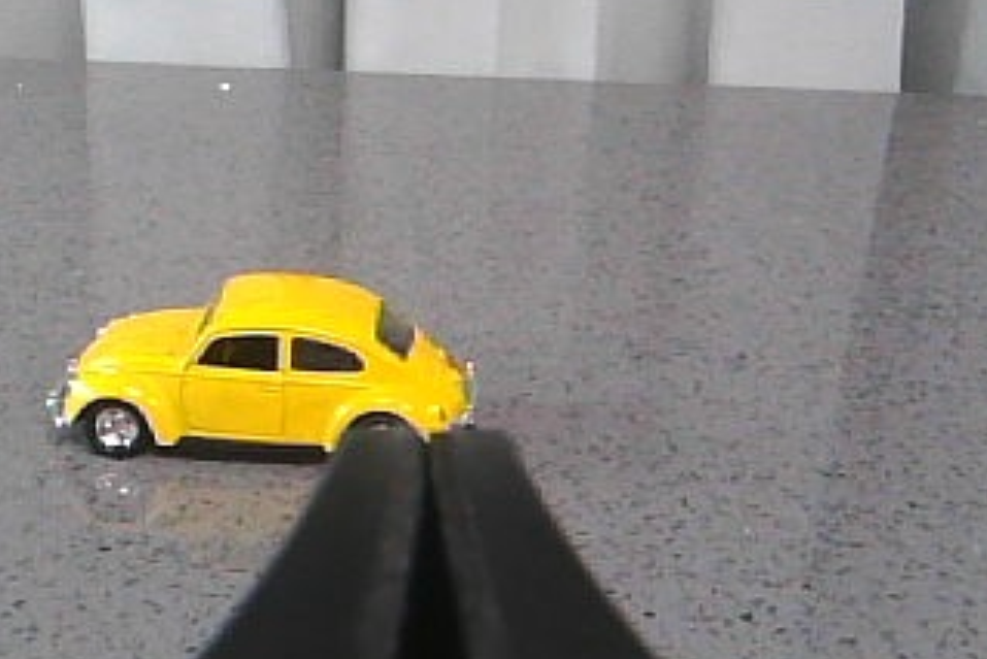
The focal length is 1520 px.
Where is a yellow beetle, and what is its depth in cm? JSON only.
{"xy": [298, 360], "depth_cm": 39.0}
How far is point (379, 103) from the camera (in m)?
0.705
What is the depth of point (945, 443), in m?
0.420
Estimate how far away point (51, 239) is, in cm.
53.2
